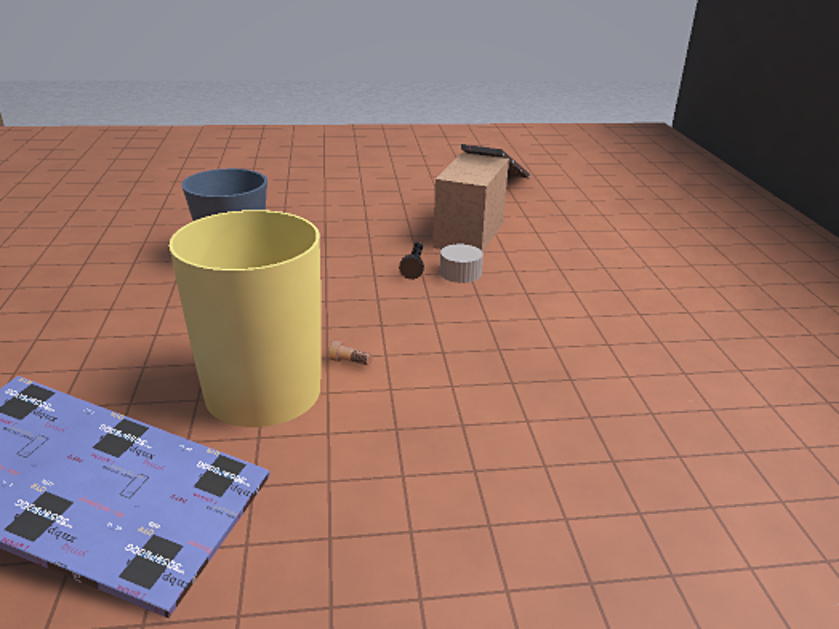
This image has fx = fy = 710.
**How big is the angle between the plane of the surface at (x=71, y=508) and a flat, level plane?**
about 10°

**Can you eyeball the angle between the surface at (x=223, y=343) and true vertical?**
about 3°

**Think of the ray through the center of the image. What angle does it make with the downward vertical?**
about 60°

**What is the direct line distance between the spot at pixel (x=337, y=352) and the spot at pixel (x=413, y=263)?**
about 15.8 cm

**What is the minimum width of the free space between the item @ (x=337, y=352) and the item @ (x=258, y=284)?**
about 1.6 cm

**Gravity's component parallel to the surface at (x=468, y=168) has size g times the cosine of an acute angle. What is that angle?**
about 90°

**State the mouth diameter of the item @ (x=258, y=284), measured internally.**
about 9.1 cm

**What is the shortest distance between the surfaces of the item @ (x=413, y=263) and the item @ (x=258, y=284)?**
about 16.6 cm

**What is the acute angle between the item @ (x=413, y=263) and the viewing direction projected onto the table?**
about 7°

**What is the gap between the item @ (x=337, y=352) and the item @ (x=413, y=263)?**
about 14.1 cm

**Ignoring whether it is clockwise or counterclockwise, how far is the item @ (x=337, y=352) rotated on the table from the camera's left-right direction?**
about 23°

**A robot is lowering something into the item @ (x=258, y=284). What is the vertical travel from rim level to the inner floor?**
about 12.2 cm

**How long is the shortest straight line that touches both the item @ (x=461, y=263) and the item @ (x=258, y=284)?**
about 19.0 cm

